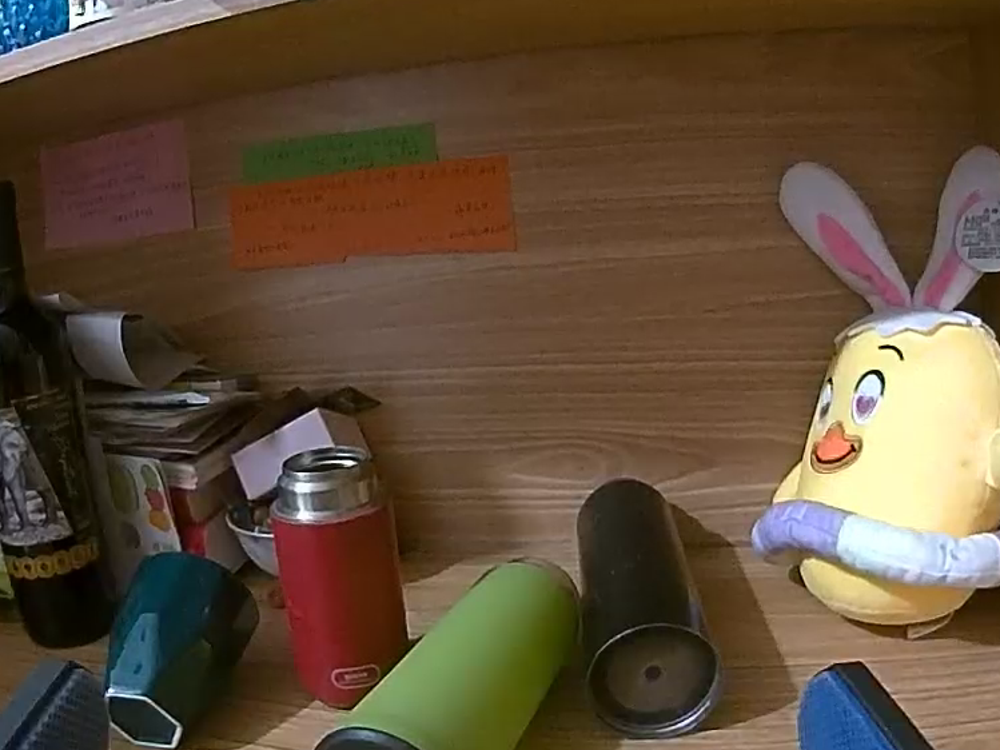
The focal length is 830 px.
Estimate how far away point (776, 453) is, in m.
0.54
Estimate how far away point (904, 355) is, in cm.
39.0
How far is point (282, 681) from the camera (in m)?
0.45
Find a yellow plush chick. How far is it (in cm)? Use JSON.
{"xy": [913, 438], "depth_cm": 37.2}
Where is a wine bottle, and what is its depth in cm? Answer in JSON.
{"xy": [15, 366], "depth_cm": 44.5}
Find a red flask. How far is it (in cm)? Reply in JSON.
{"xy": [334, 541], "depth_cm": 38.6}
